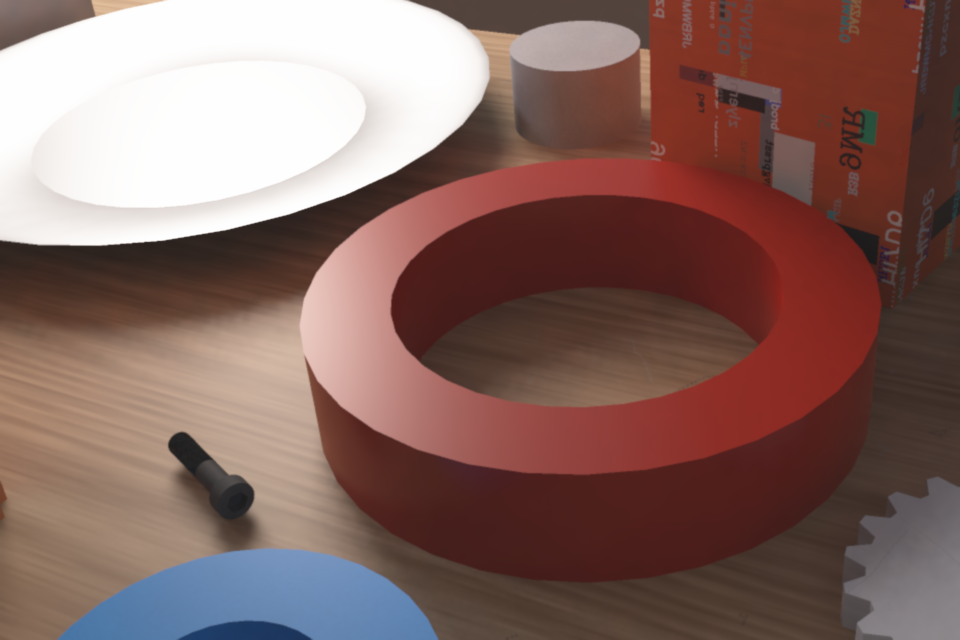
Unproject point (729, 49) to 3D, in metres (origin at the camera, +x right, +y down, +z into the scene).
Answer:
(0.053, -0.058, 0.277)

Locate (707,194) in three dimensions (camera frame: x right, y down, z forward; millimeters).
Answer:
(49, -27, 281)

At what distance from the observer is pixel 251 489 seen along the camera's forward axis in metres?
0.241

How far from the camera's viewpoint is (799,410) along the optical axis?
21.6 centimetres

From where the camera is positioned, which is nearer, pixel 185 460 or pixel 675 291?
pixel 185 460

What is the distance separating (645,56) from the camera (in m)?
0.408

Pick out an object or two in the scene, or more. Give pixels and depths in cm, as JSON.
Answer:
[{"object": "plate", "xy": [221, 113], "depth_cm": 38.9}, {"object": "cylinder", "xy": [576, 84], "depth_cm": 34.7}]

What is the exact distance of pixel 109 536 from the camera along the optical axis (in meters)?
0.241

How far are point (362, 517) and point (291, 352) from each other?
0.059 metres

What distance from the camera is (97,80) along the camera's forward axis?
0.413 m

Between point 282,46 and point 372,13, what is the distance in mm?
31

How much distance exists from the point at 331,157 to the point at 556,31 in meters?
0.074

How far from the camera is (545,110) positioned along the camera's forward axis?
354mm

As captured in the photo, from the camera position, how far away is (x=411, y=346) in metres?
0.274

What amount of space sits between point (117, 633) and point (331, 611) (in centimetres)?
3.2

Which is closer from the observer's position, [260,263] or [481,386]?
[481,386]

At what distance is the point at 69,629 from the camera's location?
0.642ft

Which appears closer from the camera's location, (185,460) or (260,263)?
(185,460)
